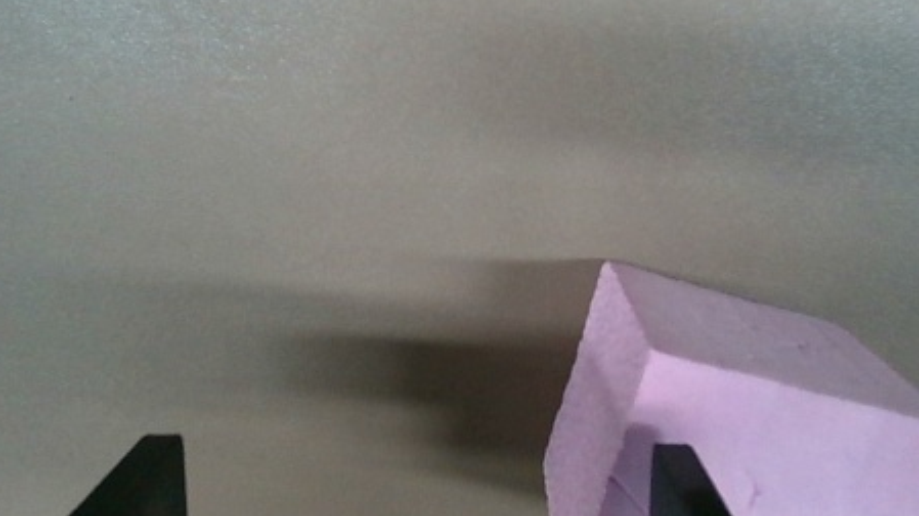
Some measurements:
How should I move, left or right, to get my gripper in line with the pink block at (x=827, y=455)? My answer: right.
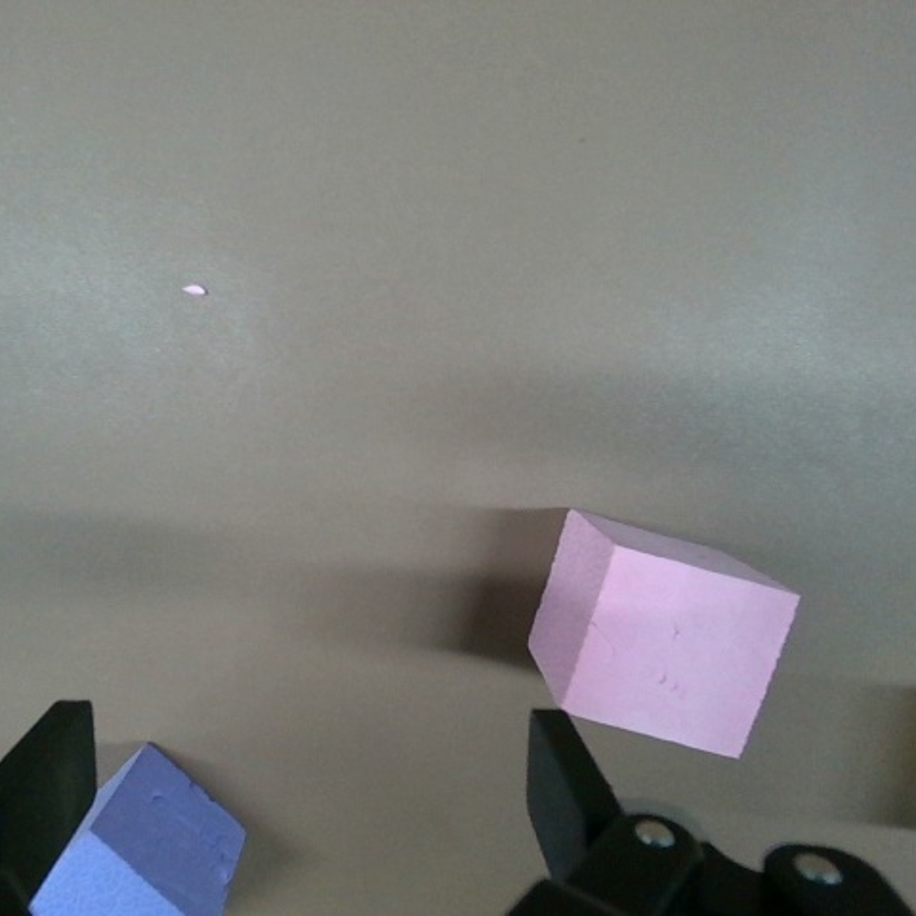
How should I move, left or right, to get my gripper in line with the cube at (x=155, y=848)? My answer: left.
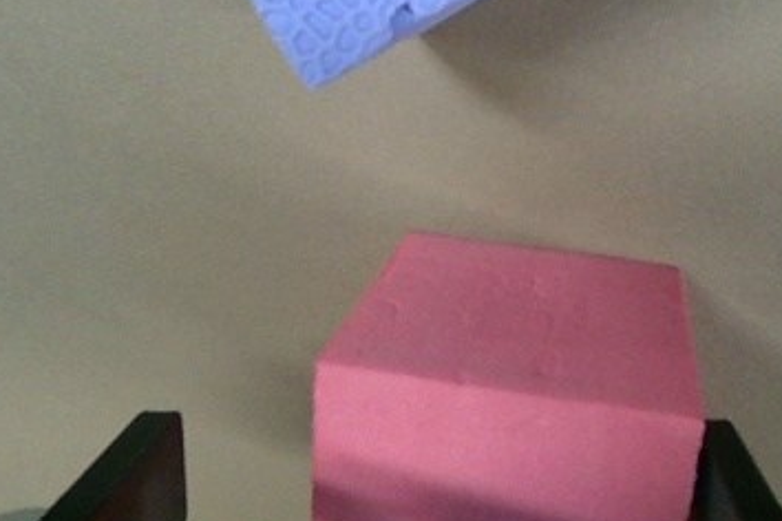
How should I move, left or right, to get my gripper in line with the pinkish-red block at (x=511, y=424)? My answer: right.
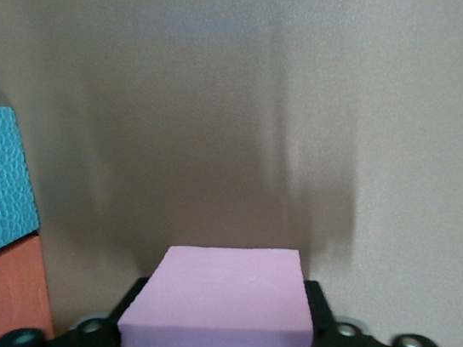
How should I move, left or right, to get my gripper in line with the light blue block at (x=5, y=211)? My answer: left.
